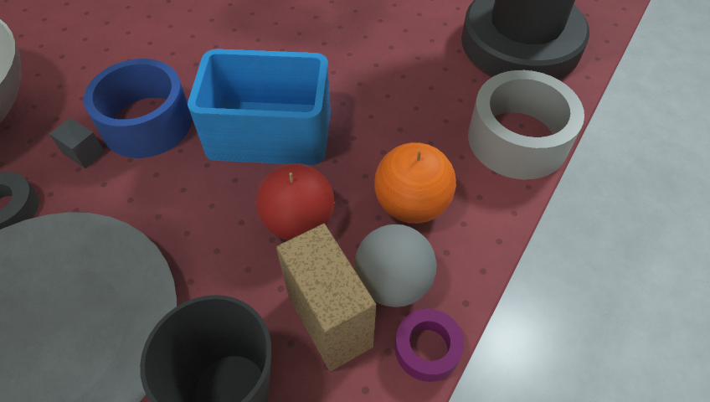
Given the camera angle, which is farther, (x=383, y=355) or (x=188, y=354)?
(x=383, y=355)

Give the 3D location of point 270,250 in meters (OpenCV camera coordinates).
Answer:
(-0.076, 0.045, 0.497)

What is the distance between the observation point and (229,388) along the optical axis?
1.396ft

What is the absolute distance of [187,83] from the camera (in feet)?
2.024

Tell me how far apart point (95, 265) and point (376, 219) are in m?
0.252

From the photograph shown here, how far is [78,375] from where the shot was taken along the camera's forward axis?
431 mm

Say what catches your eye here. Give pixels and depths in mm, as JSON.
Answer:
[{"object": "bin", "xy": [262, 91], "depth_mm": 582}, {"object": "block", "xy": [77, 142], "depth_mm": 529}]

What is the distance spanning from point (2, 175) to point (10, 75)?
9.7 centimetres

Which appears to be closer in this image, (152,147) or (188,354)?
(188,354)

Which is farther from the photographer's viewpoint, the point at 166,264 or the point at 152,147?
the point at 152,147

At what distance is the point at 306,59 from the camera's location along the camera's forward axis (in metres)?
0.541

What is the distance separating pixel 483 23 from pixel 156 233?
413 mm

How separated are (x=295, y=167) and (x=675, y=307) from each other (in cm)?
130.3

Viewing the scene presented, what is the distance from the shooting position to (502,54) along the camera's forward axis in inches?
23.27

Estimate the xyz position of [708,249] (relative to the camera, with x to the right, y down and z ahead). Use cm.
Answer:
(95.8, 13.0, 149.8)

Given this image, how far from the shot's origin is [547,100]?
559mm

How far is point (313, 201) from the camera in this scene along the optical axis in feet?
1.510

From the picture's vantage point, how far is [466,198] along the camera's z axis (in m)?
0.529
